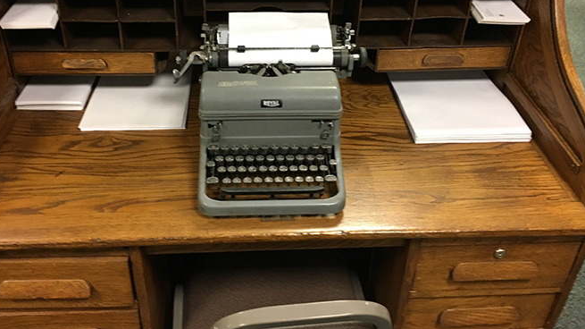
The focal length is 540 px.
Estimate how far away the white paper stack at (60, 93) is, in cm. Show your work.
Endpoints: (19, 93), (91, 93)
Physical size ≈ 19.8 cm
Size in pixels = 91 - 19 = 72 px
Depth = focal length · physical size / size in pixels = 540 · 19.8 / 72 = 148.5 cm
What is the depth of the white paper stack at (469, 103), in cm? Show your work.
Endpoints: (388, 74), (530, 139)
Physical size ≈ 42.9 cm
Size in pixels = √((530 - 388)² + (139 - 74)²) = 156 px
Depth = focal length · physical size / size in pixels = 540 · 42.9 / 156 = 148.5 cm
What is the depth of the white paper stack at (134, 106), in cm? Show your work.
Endpoints: (86, 105), (188, 104)
Physical size ≈ 28.4 cm
Size in pixels = √((188 - 86)² + (105 - 104)²) = 102 px
Depth = focal length · physical size / size in pixels = 540 · 28.4 / 102 = 150.4 cm
